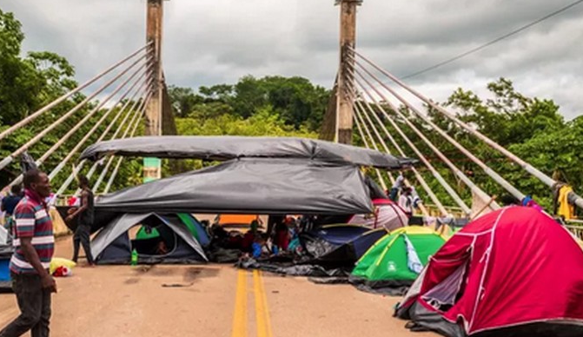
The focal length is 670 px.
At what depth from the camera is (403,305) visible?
8269 mm

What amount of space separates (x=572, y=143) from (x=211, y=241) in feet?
54.5

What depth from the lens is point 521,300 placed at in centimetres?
700

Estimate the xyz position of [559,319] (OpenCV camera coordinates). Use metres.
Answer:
(2.73, 1.54, 6.94)

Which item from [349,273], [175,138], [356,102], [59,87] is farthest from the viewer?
[59,87]

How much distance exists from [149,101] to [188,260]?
18.2 m

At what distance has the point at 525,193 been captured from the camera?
2863cm

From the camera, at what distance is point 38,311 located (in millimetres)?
5203

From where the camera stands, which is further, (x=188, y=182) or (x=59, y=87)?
(x=59, y=87)

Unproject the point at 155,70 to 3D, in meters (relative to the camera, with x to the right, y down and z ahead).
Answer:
(-6.11, -4.40, 30.02)

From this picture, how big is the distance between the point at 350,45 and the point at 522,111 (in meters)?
11.0

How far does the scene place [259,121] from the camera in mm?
68592

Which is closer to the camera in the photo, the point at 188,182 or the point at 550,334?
the point at 550,334

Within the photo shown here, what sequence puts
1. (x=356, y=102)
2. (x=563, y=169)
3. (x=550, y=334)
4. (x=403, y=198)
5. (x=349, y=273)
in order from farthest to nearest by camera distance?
(x=356, y=102), (x=563, y=169), (x=403, y=198), (x=349, y=273), (x=550, y=334)

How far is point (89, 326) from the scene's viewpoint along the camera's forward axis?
7.28 meters

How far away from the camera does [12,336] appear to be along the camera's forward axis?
5153 millimetres

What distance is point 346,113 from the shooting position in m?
29.8

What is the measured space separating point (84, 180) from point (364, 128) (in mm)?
17450

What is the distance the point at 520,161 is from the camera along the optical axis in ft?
47.3

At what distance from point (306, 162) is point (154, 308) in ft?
25.2

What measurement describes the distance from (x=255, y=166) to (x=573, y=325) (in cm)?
922

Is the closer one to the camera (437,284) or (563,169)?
(437,284)

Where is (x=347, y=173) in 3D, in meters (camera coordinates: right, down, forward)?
(1.27, 0.11, 15.16)
